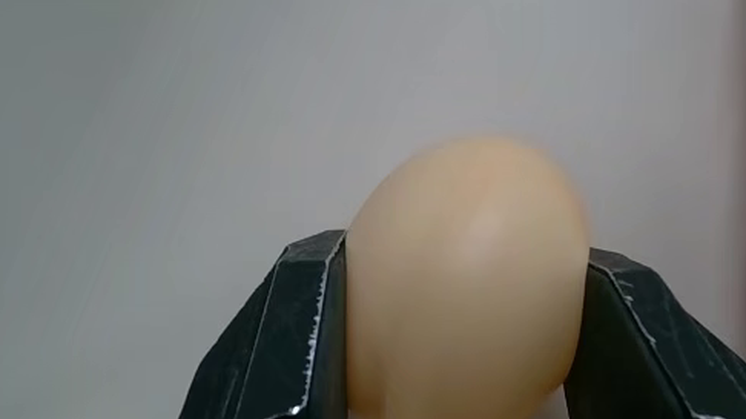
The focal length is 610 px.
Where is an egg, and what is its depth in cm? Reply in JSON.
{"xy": [467, 246], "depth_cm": 7.7}
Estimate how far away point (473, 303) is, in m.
0.075
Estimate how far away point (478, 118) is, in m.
0.122
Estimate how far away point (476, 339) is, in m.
0.076
